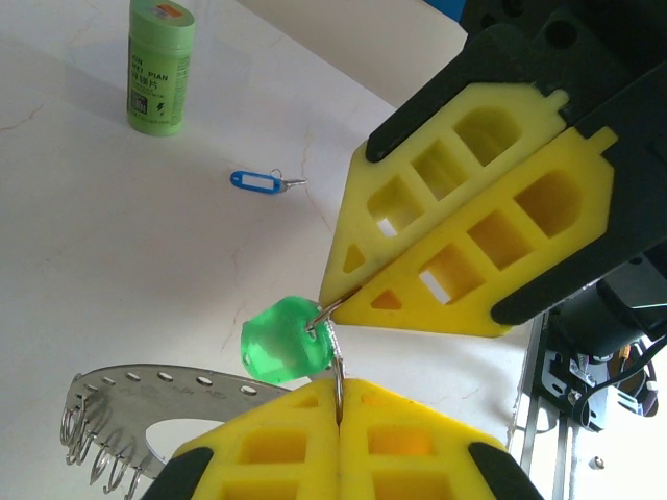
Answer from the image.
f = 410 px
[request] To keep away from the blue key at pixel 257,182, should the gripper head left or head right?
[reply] Right
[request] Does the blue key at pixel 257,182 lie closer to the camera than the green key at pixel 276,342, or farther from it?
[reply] Farther
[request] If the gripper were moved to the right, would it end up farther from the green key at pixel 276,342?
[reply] Yes
